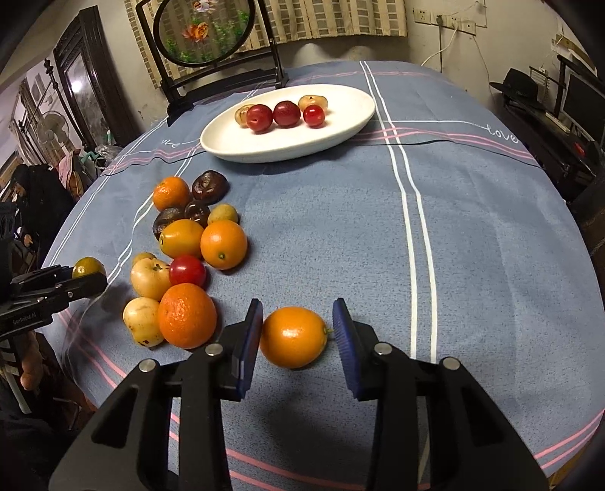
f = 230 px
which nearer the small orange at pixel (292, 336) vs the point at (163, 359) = the small orange at pixel (292, 336)
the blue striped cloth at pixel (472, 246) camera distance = 5.5 inches
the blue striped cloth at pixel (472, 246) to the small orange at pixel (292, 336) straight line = 5.7 inches
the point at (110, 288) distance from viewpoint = 7.6 inches
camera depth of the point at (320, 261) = 6.5 inches
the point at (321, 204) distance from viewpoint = 7.8 inches
